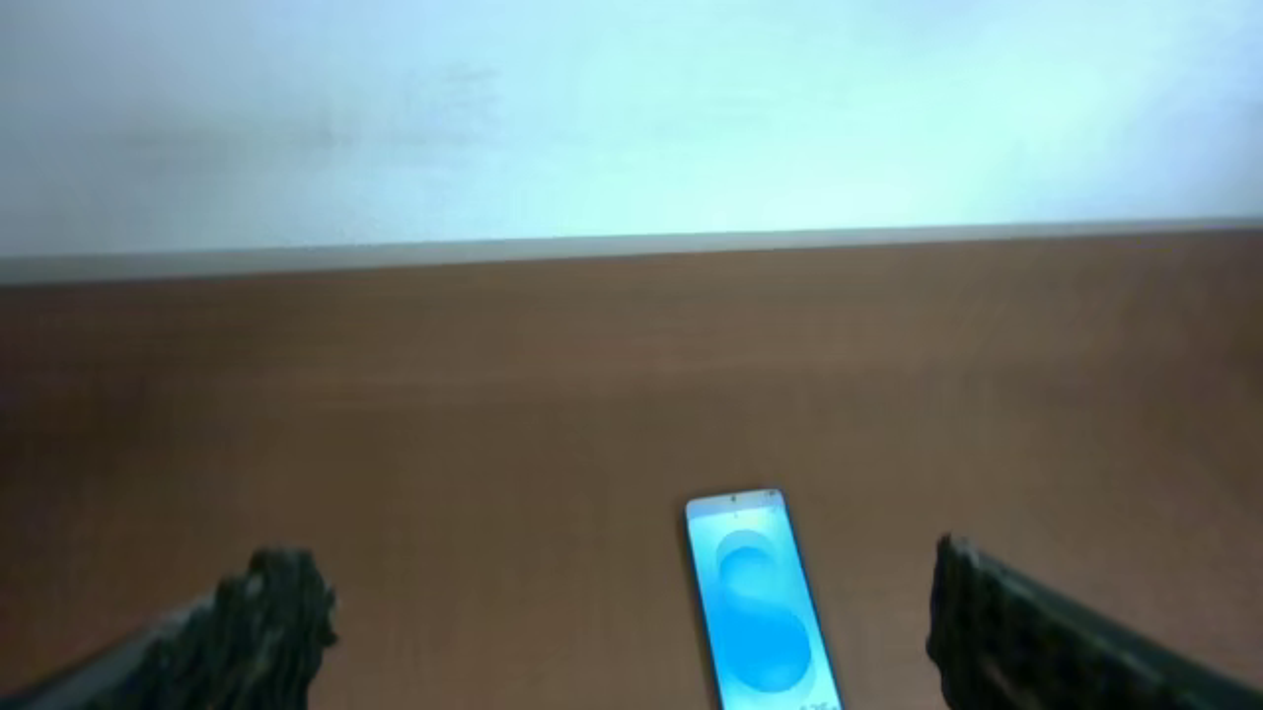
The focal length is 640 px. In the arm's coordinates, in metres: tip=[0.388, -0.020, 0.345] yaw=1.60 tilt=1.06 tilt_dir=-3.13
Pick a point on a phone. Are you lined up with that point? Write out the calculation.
Phone: at (774, 673)
Where the gripper would land if lowered vertically: below the image
Error right in the image ≈ 0.104 m
Error up in the image ≈ 0.039 m
Image right, in the arm's axes = (cos(yaw), sin(yaw)) = (cos(1.60), sin(1.60)) = (-0.029, 1.000)
Image up, in the arm's axes = (-sin(yaw), cos(yaw)) = (-1.000, -0.029)
Move = error right × image right + error up × image up = 0.104 × (-0.029, 1.000) + 0.039 × (-1.000, -0.029) = (-0.042, 0.103) m
Target = tip + move = (0.388, -0.020) + (-0.042, 0.103) = (0.346, 0.083) m
Length of the move = √((-0.042)² + 0.103²) = 0.111 m
Lined up (within 0.02 m)? 0.111 ≥ 0.02, so no
